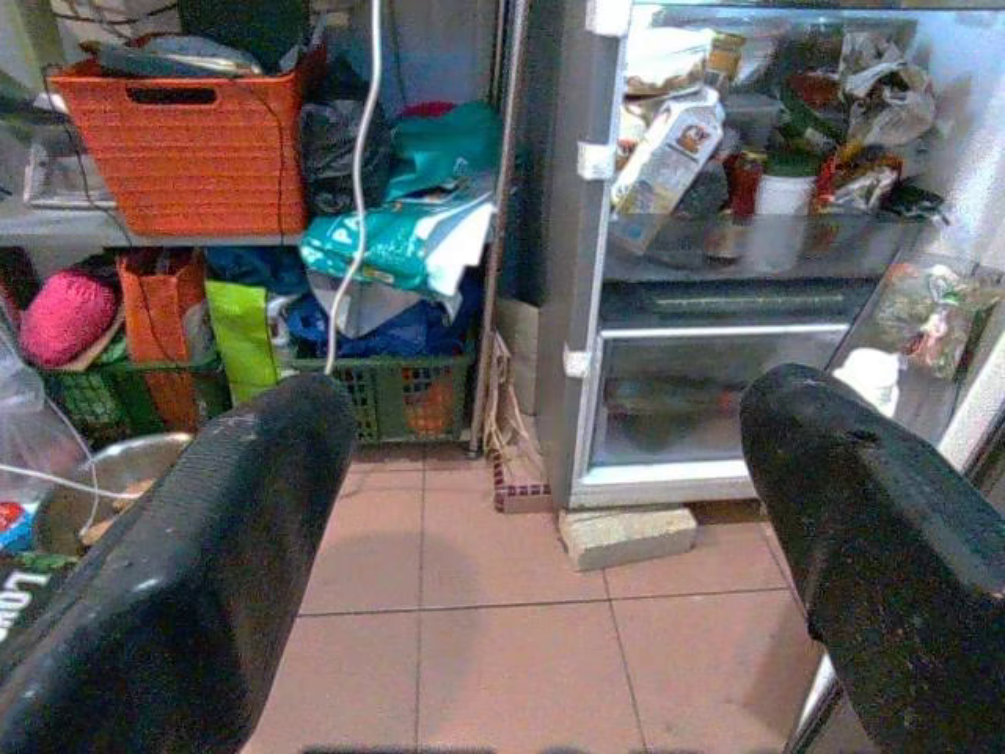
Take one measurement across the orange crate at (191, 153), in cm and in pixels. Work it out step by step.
True size ≈ 19.5 cm
Edge pixels: (188, 78), (196, 235)
Size in the image = √((196 - 188)² + (235 - 78)²) = 157 px
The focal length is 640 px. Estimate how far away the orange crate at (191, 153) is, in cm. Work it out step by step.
Depth = focal length × true size / size in the image = 640 × 19.5 / 157 = 79.5 cm
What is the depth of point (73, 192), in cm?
90.2
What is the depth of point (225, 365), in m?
0.968
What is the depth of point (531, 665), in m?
0.835
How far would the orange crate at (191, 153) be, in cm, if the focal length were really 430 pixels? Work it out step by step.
Depth = focal length × true size / size in the image = 430 × 19.5 / 157 = 53.4 cm
